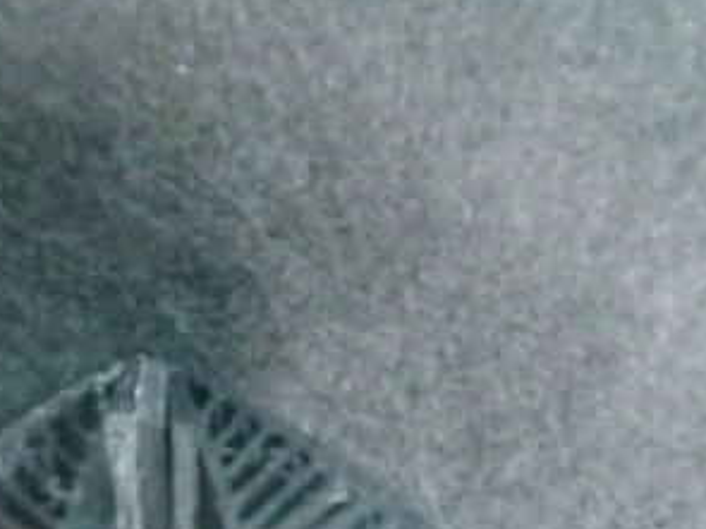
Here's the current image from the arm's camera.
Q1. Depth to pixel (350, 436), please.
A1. Roughly 145 mm.

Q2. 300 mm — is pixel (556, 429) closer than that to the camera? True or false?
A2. True.

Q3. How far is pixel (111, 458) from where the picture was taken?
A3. Roughly 123 mm.

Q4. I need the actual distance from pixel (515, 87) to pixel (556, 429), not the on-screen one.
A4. Roughly 46 mm.

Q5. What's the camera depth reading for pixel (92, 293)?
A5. Roughly 135 mm.

